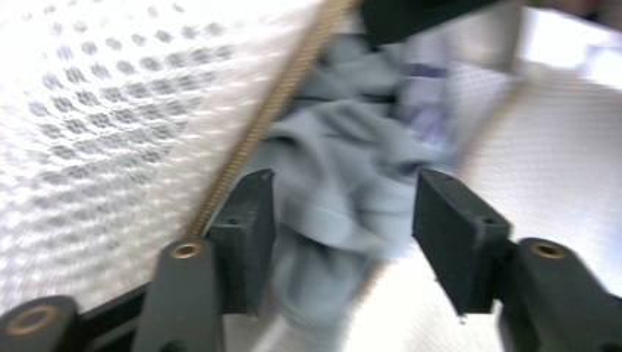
how far apart point (x=255, y=272) and point (x=254, y=195)
In cm, please. Format: JSON
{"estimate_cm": 2.0}

please estimate depth for point (x=442, y=226)
In cm, please. Format: JSON
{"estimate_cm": 8.4}

how far point (x=480, y=286) from point (x=442, y=226)
In cm, please. Format: JSON
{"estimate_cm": 1.8}

depth of point (x=480, y=286)
In cm, please. Format: JSON
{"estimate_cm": 7.2}

Estimate the camera's range to point (x=559, y=283). In cm, please. Format: JSON
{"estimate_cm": 5.7}

